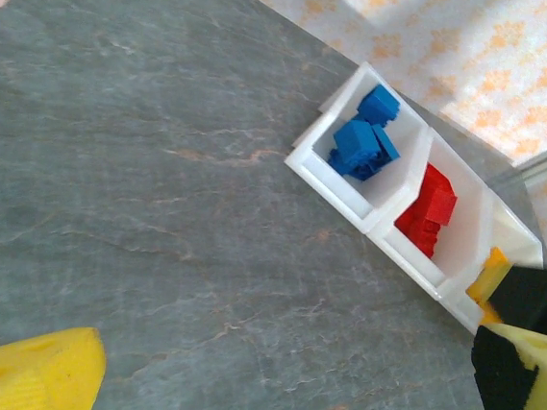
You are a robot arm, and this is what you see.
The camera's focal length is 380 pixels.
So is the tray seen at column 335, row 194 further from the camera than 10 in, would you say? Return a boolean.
true
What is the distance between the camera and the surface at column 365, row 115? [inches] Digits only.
18.6
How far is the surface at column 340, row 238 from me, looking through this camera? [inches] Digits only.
16.8
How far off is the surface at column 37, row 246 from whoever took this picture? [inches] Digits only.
10.4
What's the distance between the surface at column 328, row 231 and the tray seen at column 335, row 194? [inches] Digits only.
1.8
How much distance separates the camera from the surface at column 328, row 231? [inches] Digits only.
16.6
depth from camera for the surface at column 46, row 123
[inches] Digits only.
11.9
